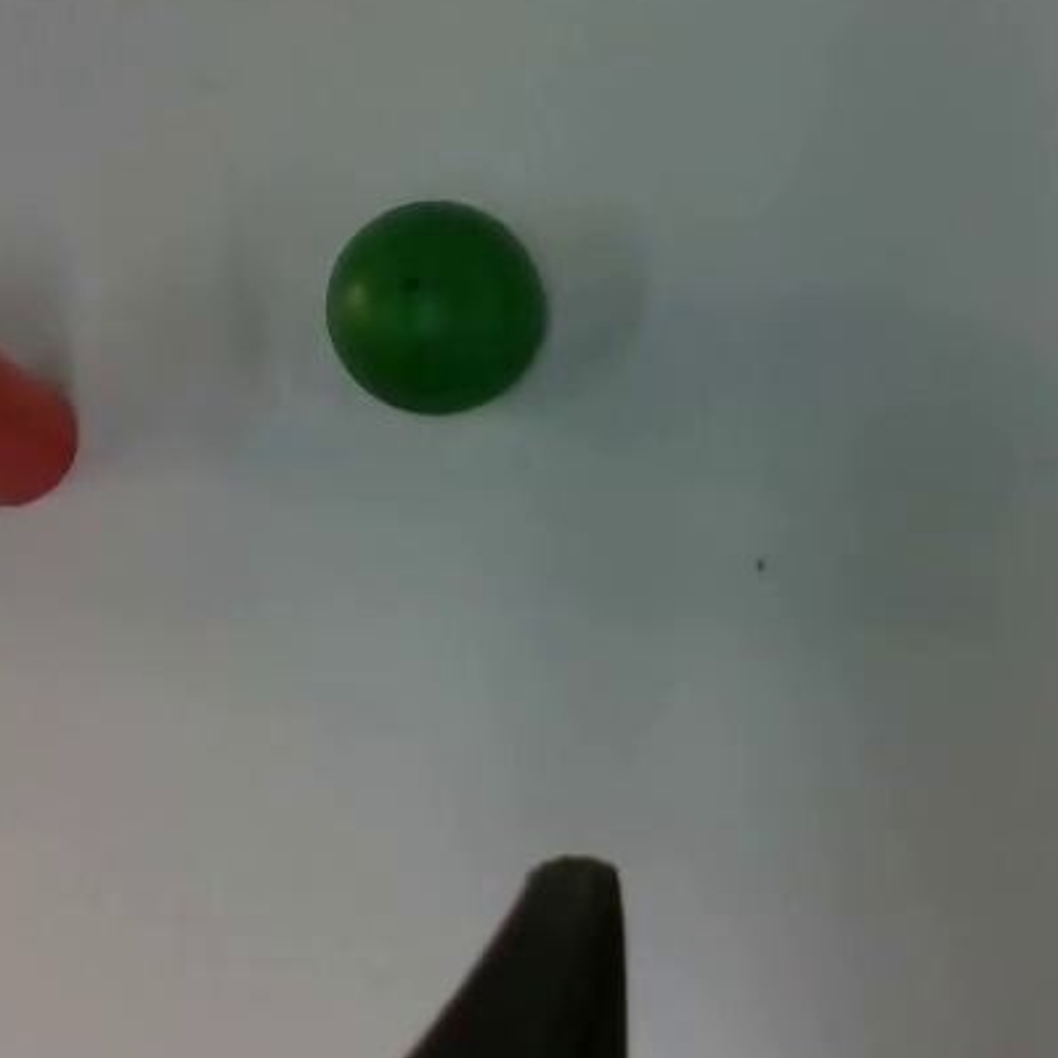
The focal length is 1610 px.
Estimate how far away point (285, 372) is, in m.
0.351
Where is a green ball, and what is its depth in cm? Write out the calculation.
Pixel: (438, 298)
Endpoints: (332, 342), (536, 274)
Span in the image = √((536 - 332)² + (342 - 274)²) = 215 px
Real span ≈ 4.3 cm
Distance from the camera = focal length · real span / span in the image = 1610 · 4.3 / 215 = 32.2 cm
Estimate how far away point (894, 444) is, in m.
0.343
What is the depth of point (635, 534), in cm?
34.2
